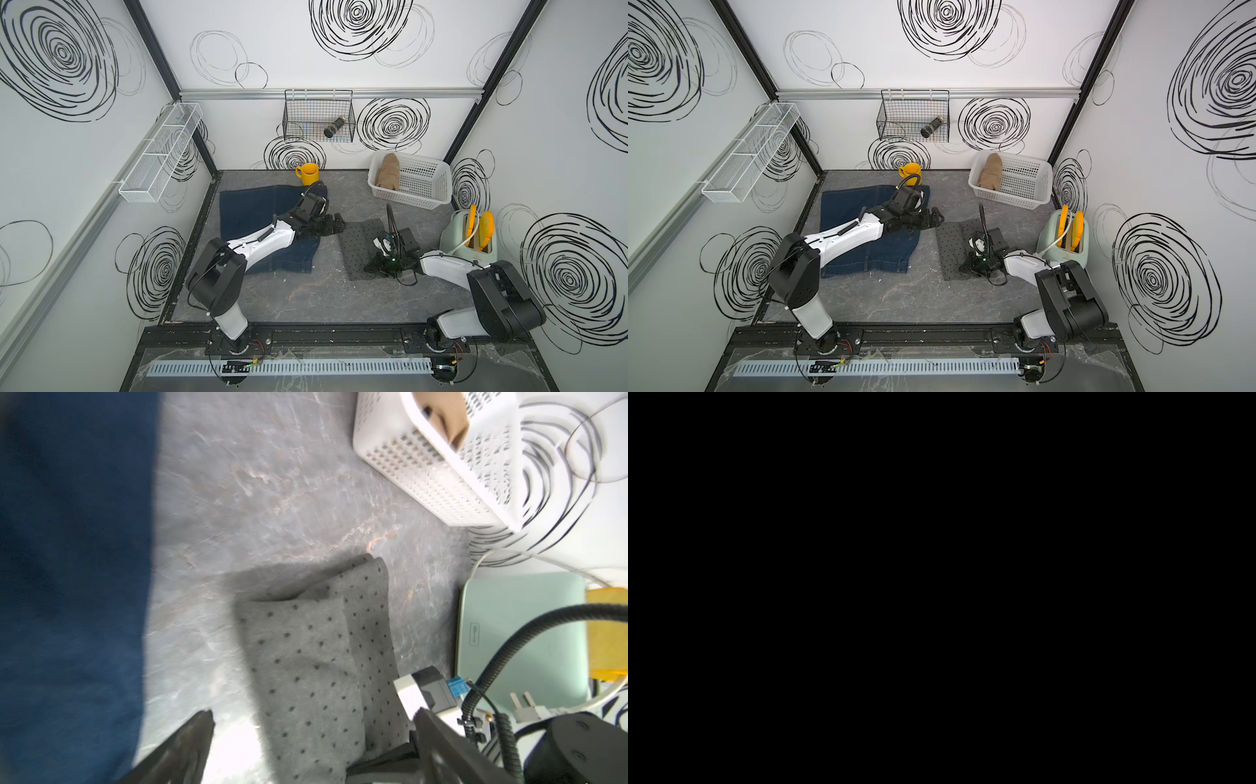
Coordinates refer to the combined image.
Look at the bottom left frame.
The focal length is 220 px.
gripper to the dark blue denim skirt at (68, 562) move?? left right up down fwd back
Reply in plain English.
15.2 cm left, 4.1 cm up and 6.6 cm forward in the hand's frame.
